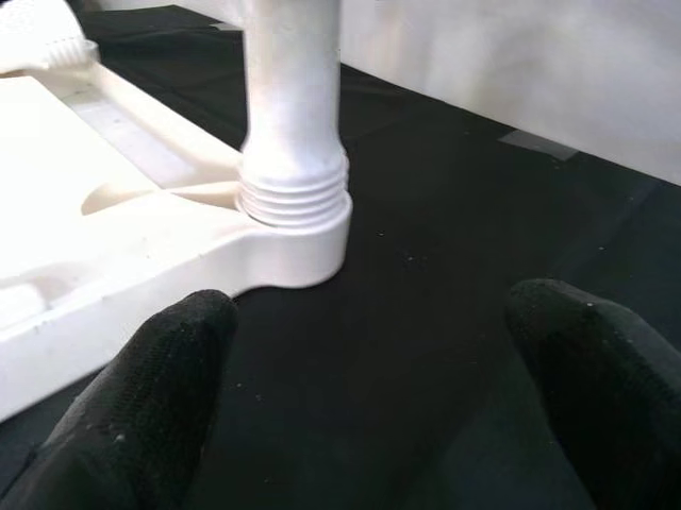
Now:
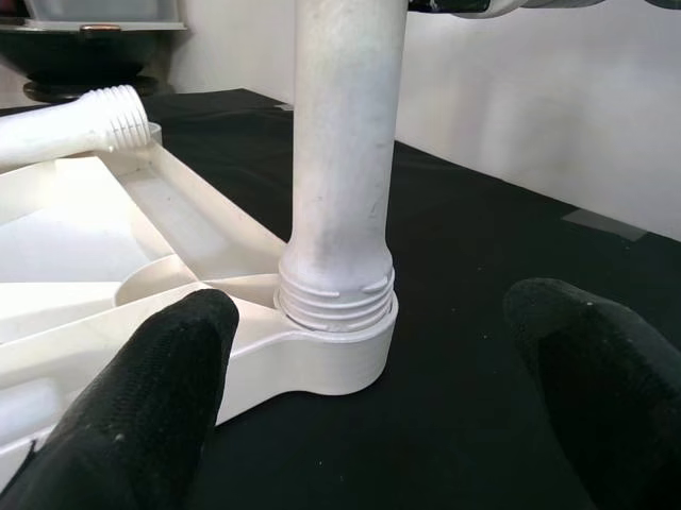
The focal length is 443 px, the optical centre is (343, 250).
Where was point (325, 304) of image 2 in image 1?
[286, 200]
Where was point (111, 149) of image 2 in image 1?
[46, 67]
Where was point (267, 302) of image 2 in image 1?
[229, 205]
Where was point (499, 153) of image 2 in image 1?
[443, 76]
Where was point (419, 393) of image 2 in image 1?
[373, 284]
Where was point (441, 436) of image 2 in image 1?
[392, 315]
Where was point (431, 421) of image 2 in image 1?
[384, 304]
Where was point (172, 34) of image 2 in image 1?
out of view
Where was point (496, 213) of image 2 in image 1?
[440, 133]
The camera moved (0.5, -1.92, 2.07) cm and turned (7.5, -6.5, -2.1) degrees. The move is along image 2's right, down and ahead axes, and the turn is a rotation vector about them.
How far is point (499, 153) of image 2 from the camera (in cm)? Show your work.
In image 1: (443, 76)
Lens distortion: small
Without the rotation = (443, 76) rotated by (-7.5, 6.5, 2.1) degrees = (497, 140)
Disparity in y = 140 − 153 = -13 px
Pixels from centre = 140 − 250 = -110 px
Depth = (focal length × move down − pixels from centre × move ahead) / disparity = (443 × (-1.92) − (-110) × 2.07) / (-13) = (-850.56 − (-227.7)) / (-13) = -622.86 / (-13) = 47.9 cm
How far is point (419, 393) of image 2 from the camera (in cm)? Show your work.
In image 1: (373, 284)
Lens distortion: small
Without the rotation = (373, 284) rotated by (-7.5, 6.5, 2.1) degrees = (423, 346)
Disparity in y = 346 − 393 = -47 px
Pixels from centre = 346 − 250 = 96 px
Depth = (focal length × move down − pixels from centre × move ahead) / disparity = (443 × (-1.92) − 96 × 2.07) / (-47) = (-850.56 − 198.72) / (-47) = -1049.28 / (-47) = 22.3 cm
